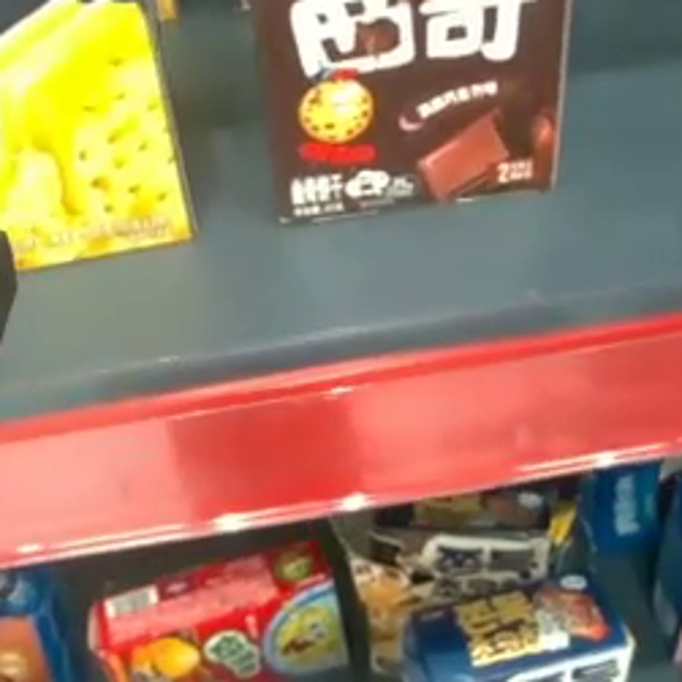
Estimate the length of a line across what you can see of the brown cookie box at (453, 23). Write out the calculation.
Physical size ≈ 9.2 cm
Opposite edges: (254, 23), (569, 23)
Size in pixels = 569 - 254 = 315 px
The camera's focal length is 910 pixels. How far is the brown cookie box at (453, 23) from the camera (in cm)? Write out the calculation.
Depth = focal length · physical size / size in pixels = 910 · 9.2 / 315 = 26.6 cm
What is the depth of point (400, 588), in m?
0.541
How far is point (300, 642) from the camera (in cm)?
57.7
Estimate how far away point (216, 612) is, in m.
0.548
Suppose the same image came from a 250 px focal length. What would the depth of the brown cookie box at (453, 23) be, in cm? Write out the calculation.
Depth = focal length · physical size / size in pixels = 250 · 9.2 / 315 = 7.3 cm
